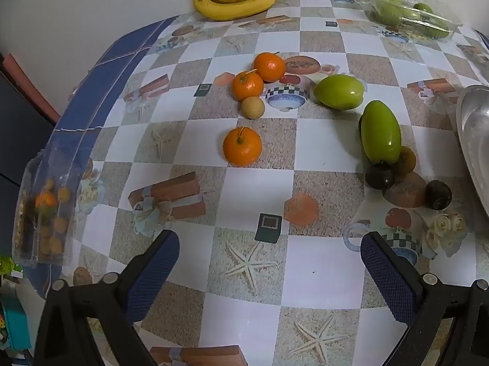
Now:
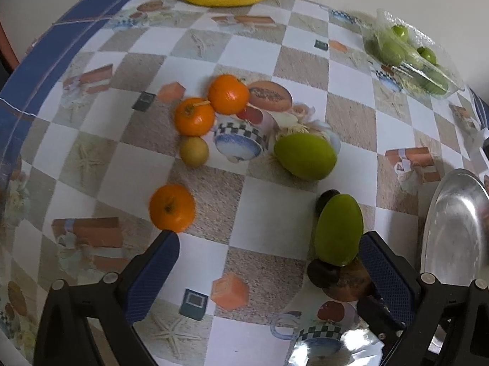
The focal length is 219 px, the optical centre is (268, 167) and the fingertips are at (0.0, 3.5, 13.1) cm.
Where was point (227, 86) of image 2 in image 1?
[266, 58]
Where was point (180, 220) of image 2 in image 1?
[250, 151]
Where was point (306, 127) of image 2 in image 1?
[335, 75]
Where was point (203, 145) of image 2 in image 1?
[259, 101]
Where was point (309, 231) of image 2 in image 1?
[359, 149]
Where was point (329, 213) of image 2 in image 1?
[367, 116]
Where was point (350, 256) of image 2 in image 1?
[394, 149]
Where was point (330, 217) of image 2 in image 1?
[368, 118]
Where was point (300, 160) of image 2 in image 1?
[335, 92]
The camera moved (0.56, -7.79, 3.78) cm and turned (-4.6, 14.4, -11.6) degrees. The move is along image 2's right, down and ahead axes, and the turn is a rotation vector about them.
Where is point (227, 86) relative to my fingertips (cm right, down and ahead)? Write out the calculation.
Same point in image 1: (266, 58)
Lens distortion: too large to triangulate
Depth: about 18.2 cm
Right of the camera: about -3.6 cm
Down from the camera: about -7.2 cm
Offset = (right, down, depth) - fingertips = (-3.6, -7.2, 18.2) - (0.0, 3.5, 13.1) = (-3.6, -10.7, 5.1) cm
If I closed now, would that point be between the fingertips? no
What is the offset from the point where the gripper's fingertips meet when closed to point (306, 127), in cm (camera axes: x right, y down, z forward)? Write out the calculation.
Same point in image 1: (335, 75)
Lens distortion: too large to triangulate
Depth: about 21.9 cm
Right of the camera = (x - centre x) * depth / focal length = (306 - 268) * 21.9 / 219 = 3.8 cm
Down from the camera = (y - centre y) * depth / focal length = (127 - 167) * 21.9 / 219 = -4.0 cm
Offset = (right, down, depth) - fingertips = (3.8, -4.0, 21.9) - (0.0, 3.5, 13.1) = (3.8, -7.5, 8.8) cm
If I closed now, would that point be between the fingertips? no
